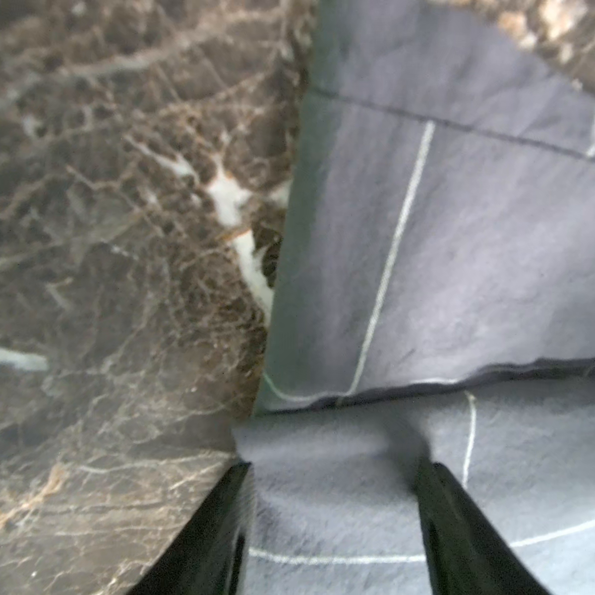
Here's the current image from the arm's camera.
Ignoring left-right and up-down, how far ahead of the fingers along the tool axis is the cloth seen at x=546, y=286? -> 1.9 centimetres
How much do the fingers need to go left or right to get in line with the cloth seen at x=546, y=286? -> Right 5.7 centimetres
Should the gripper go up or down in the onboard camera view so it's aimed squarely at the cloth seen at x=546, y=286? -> Up
